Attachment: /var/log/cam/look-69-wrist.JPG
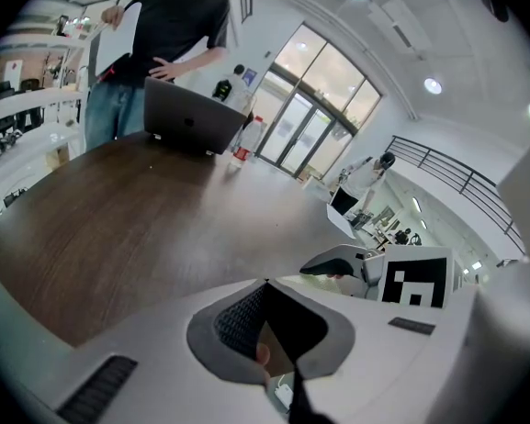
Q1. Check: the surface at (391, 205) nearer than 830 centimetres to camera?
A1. Yes.

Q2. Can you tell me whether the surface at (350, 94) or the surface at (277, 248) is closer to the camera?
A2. The surface at (277, 248).

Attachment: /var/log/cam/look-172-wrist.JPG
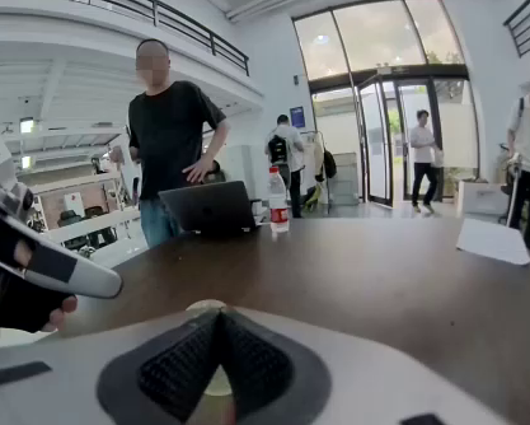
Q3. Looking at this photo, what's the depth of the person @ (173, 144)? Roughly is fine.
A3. 88 centimetres.

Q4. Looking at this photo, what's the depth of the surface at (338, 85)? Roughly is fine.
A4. 374 centimetres.

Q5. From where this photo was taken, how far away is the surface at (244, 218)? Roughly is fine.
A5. 65 centimetres.

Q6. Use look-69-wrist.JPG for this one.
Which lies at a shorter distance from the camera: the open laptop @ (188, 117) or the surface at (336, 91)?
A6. The open laptop @ (188, 117).

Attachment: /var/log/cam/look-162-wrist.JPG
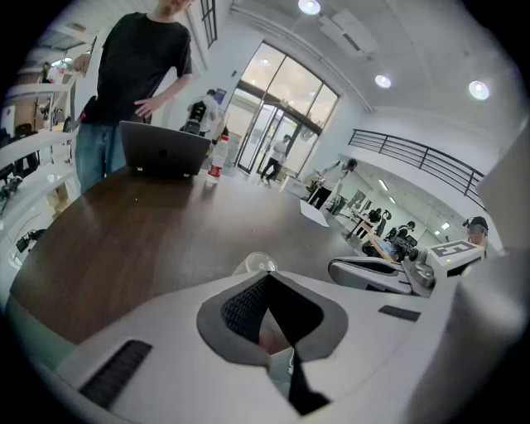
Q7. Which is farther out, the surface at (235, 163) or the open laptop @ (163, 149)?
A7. The surface at (235, 163).

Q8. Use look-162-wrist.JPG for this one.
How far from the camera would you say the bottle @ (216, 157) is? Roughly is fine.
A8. 52 centimetres.

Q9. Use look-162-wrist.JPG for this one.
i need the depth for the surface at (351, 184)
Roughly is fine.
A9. 505 centimetres.

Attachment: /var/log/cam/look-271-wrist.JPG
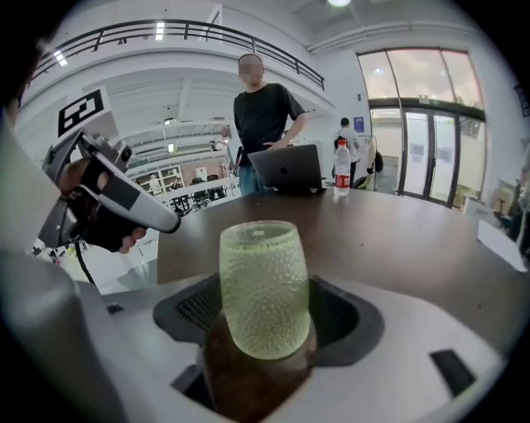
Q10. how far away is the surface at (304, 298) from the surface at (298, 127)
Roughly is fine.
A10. 99 centimetres.

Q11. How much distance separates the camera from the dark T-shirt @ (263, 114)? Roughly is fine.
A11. 74 centimetres.

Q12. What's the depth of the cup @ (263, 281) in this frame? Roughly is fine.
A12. 7 centimetres.

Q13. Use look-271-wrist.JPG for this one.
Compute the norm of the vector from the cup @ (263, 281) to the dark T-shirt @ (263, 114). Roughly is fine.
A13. 99 centimetres.

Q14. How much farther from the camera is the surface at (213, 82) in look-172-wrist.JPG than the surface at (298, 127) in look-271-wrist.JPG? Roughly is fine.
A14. 182 centimetres.

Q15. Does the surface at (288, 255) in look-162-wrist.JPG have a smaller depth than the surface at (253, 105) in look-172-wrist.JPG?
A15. Yes.

